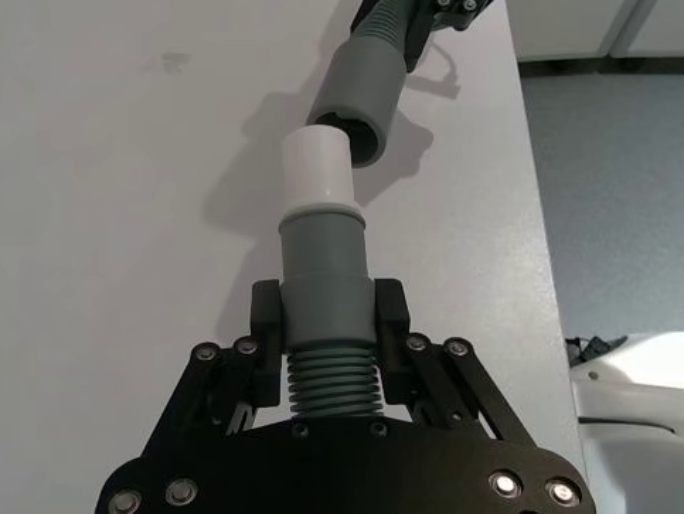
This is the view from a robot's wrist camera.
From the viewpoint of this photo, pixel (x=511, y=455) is 12 cm away.
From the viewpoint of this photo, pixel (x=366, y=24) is 20 cm away.
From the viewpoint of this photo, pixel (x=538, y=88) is 105 cm away.
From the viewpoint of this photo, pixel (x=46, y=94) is 31 cm away.
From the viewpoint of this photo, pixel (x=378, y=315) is 15 cm away.
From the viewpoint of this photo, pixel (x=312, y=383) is 15 cm away.
